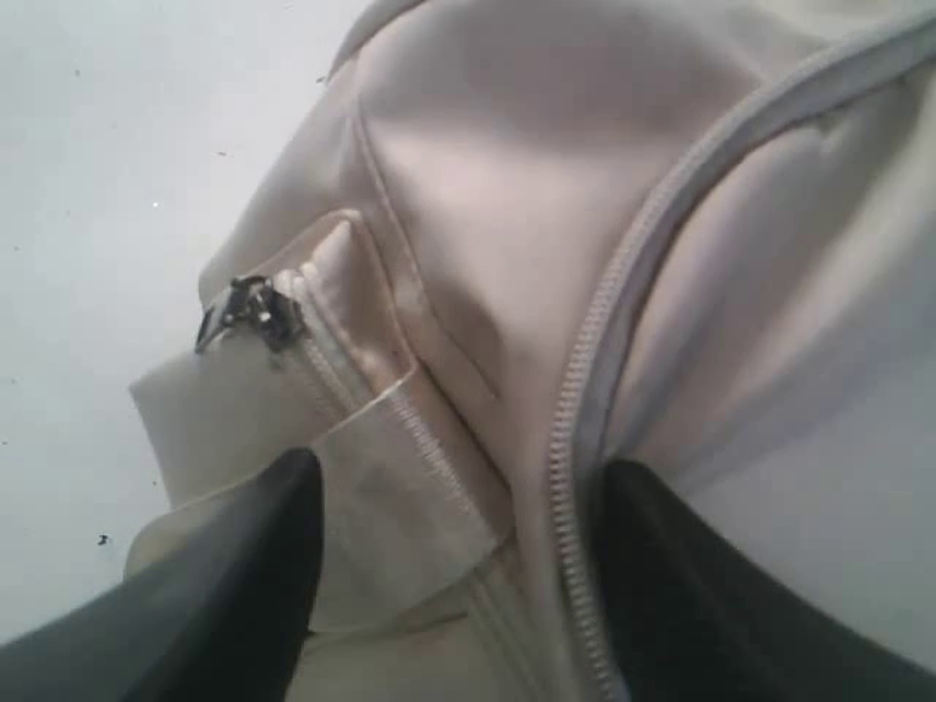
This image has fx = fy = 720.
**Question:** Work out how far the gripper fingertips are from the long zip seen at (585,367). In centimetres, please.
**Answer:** ~3.2 cm

